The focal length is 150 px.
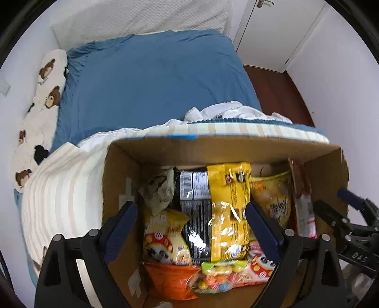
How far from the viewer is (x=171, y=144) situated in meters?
0.138

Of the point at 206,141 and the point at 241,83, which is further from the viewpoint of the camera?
the point at 241,83

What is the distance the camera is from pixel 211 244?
0.171m

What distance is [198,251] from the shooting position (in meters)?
0.169

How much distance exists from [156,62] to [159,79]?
16.7 cm

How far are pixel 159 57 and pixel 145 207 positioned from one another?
92.0 centimetres

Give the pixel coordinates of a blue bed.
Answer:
(154, 78)

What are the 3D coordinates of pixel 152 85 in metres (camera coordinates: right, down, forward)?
(-0.207, -0.402, 0.684)

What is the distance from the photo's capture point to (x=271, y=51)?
3.840 ft

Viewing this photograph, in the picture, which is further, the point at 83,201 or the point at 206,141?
the point at 83,201

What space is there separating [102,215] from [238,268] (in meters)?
0.205

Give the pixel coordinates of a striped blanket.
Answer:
[59,194]

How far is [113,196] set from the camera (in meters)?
0.131

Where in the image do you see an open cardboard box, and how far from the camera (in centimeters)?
[166,151], 15.8 centimeters

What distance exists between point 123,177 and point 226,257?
0.175m

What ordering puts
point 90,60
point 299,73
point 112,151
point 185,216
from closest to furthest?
point 112,151, point 185,216, point 90,60, point 299,73

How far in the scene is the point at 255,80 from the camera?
4.567 feet

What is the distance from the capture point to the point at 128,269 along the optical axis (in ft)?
0.434

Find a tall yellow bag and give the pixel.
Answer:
(229, 211)

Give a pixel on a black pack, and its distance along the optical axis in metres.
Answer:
(194, 213), 0.179 metres

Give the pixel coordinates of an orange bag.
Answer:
(173, 279)

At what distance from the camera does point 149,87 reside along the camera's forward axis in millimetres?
681

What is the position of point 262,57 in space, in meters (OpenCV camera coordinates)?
(0.888, -1.281, 1.303)
